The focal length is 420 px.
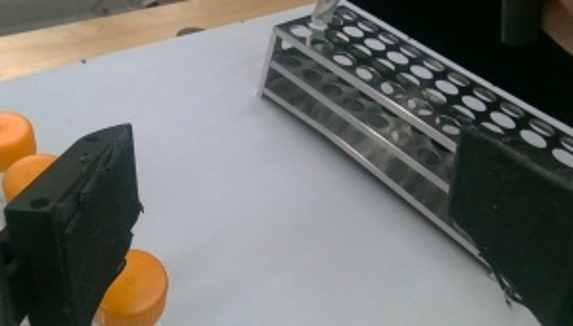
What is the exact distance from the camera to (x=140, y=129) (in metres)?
0.322

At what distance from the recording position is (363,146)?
13.44 inches

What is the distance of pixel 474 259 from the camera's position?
31.6cm

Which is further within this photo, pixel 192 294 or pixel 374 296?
pixel 374 296

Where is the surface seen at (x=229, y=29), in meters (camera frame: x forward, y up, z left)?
(0.472, 0.154, 0.067)

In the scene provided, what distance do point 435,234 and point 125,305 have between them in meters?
0.266

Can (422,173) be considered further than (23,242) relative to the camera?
Yes

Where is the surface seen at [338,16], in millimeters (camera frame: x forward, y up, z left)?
(386, 136, -47)

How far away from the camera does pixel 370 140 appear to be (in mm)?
342

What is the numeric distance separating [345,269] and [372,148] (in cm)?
10.5

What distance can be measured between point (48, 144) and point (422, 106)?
0.273m

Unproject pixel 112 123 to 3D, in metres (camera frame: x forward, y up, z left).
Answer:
(0.319, 0.031, 0.139)

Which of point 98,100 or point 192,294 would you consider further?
point 98,100

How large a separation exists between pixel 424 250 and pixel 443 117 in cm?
9.5

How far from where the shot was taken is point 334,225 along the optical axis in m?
0.305

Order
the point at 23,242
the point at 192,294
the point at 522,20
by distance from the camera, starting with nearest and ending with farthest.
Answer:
the point at 23,242 < the point at 192,294 < the point at 522,20

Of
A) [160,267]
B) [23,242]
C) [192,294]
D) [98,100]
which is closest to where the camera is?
[23,242]

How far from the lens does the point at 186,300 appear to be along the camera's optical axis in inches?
9.33

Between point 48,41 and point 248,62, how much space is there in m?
0.209

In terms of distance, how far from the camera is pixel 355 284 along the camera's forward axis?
0.900 feet

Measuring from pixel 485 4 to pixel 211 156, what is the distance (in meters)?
0.937

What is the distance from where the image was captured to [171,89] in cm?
36.8

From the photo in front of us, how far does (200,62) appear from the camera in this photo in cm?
40.8
